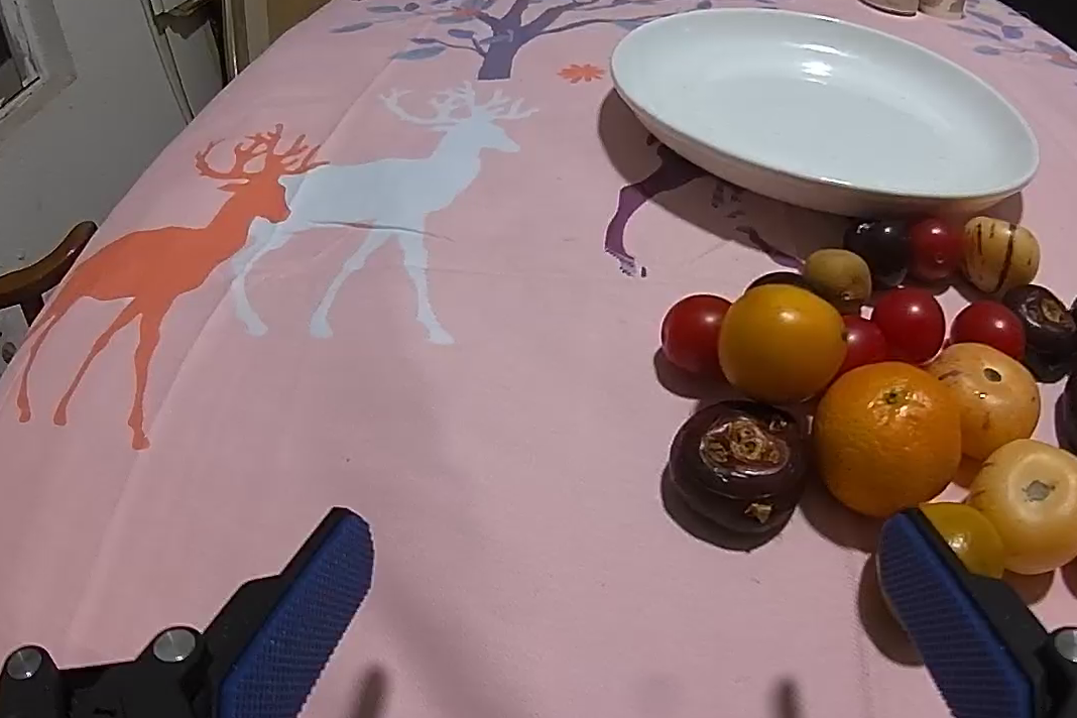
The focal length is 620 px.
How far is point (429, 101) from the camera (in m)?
0.373
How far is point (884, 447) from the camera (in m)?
0.158
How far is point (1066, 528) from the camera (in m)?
0.141
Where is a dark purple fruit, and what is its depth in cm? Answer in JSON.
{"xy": [742, 459], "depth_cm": 17.2}
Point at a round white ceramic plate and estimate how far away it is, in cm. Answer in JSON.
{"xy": [821, 113], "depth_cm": 35.2}
